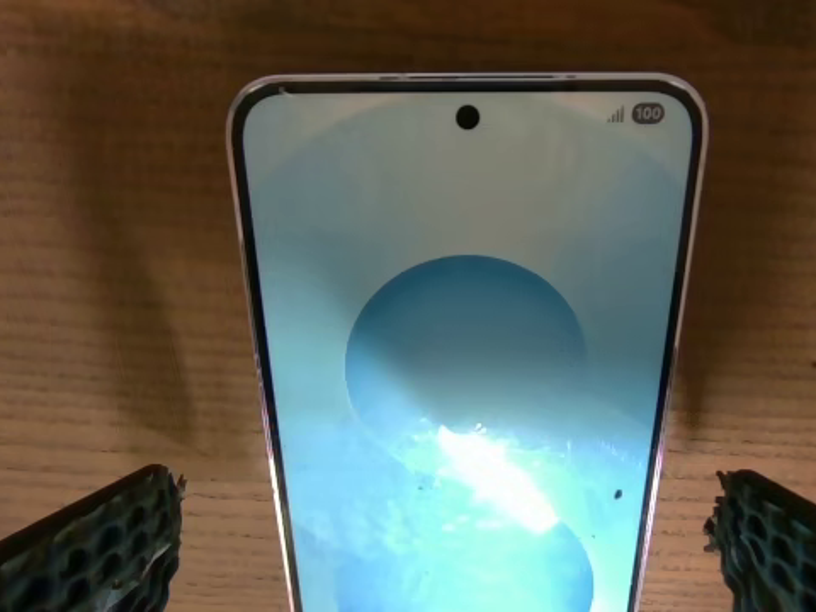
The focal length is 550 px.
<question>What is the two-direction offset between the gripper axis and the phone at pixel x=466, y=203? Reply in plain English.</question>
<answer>To center the phone at pixel x=466, y=203 on the tool axis, the gripper moves 0.2 in right and 1.9 in up.</answer>
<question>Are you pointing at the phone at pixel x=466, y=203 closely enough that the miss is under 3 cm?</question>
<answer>no</answer>
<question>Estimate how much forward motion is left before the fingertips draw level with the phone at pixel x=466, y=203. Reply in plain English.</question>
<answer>Along where the gripper points, the separation between its tips and the phone at pixel x=466, y=203 is 0.5 in.</answer>
